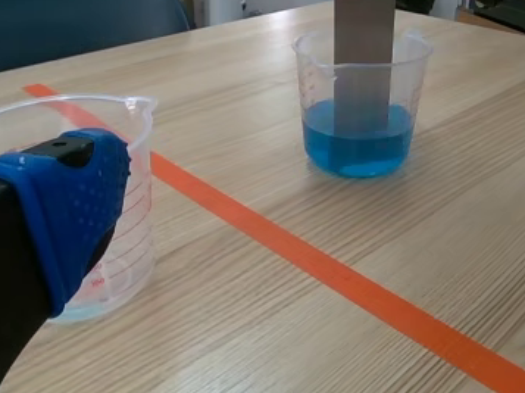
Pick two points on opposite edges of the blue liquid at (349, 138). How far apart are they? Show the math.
Physical size ≈ 7.2 cm
Opposite edges: (305, 136), (409, 143)
Apparent size = √((409 − 305)² + (143 − 136)²) = 104 px
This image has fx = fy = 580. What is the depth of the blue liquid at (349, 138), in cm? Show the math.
Depth = focal length × physical size / apparent size = 580 × 7.2 / 104 = 40.2 cm
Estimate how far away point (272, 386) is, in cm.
24.3
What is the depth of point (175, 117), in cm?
50.2
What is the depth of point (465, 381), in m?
0.246
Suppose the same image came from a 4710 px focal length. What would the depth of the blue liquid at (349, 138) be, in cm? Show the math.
Depth = focal length × physical size / apparent size = 4710 × 7.2 / 104 = 326.1 cm
